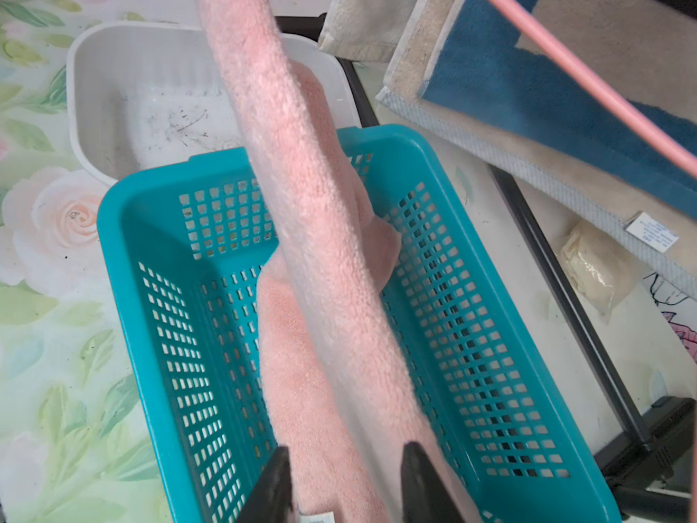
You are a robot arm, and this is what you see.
Input: Between the spot at column 265, row 485 and the spot at column 200, row 417, how far is it? Give it in centimeters. Number only.
Output: 18.3
Input: What distance is the spot at column 200, row 417 from the camera at? Give it in centimeters. Number only.
Output: 23.4
Input: Estimate depth: the spot at column 97, row 487. Give it in centimeters. Number only.
Output: 25.7
Input: How far into the scene is the spot at column 408, row 147, counting from the camera? Give it in centimeters. Number only.
Output: 31.4
Input: Range to the spot at column 623, row 364? Give it in centimeters. Number only.
Output: 45.2
Input: camera to the spot at column 265, row 485 distance pls
Give it in centimeters. Number only.
Output: 7.8
